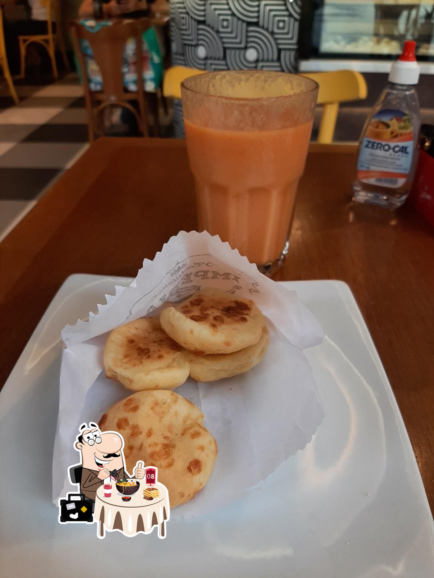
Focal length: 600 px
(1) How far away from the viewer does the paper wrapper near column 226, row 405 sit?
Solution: 13.0 inches
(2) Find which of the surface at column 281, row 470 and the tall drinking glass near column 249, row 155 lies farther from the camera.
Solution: The tall drinking glass near column 249, row 155
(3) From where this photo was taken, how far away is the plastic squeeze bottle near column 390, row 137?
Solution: 19.0 inches
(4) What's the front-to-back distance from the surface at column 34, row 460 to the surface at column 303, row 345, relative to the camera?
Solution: 2.2 inches
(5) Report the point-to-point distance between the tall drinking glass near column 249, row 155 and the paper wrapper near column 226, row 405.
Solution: 6.8 inches
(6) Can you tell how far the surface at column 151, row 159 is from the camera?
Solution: 24.5 inches
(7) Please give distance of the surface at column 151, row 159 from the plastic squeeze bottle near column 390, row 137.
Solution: 9.9 inches
